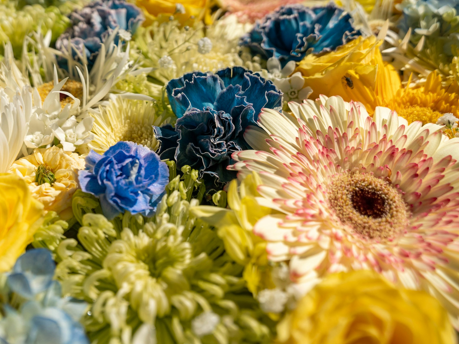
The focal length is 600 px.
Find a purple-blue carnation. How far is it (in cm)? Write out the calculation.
Position in the image: (125, 179)
Edges: (79, 173), (167, 183)
Size in the image = √((167 − 79)² + (183 − 173)²) = 89 px
Real size ≈ 3.4 cm
Distance from the camera = focal length × real size ÷ size in the image = 600 × 3.4 ÷ 89 = 22.9 cm
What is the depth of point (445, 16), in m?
0.29
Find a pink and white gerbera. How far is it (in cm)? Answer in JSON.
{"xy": [380, 205], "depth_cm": 22.9}
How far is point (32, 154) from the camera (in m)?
0.26
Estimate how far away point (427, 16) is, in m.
0.30
